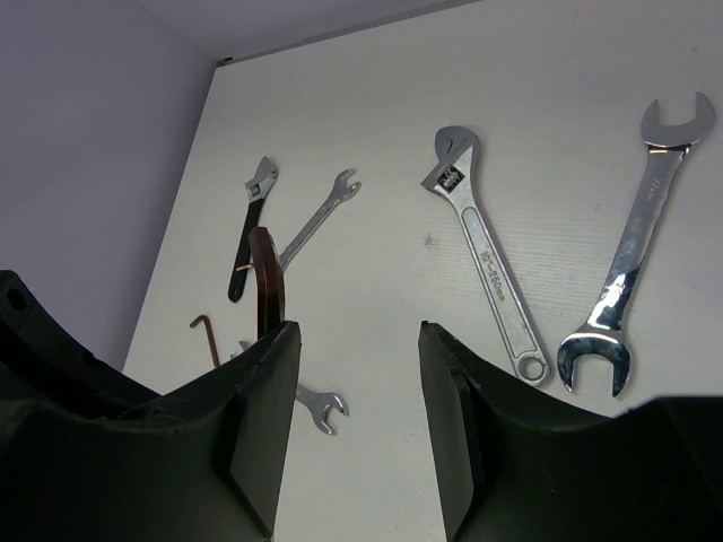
Q1. From the camera, how far is point (351, 282)? A rough figure will do.
A1. approximately 457 mm

Q2. Who's farther from the camera here, point (430, 49) or point (92, 26)?
A2. point (92, 26)

Q3. distance from camera to point (333, 457)? A rough figure will do.
A3. approximately 418 mm

Q4. Depth estimate for point (499, 192), please. A rough figure will do.
A4. approximately 384 mm

Q5. What is the distance between the camera and point (357, 326)? A rough figure will do.
A5. approximately 438 mm

Q6. Can you measure point (491, 523) to point (351, 282)? A rough figure will do.
A6. approximately 387 mm

Q7. Between point (499, 192) and point (333, 457), how far is it? A rough figure will do.
A7. approximately 286 mm

Q8. Using depth, how far is point (92, 26) from point (430, 49)? A rough figure will do.
A8. approximately 486 mm

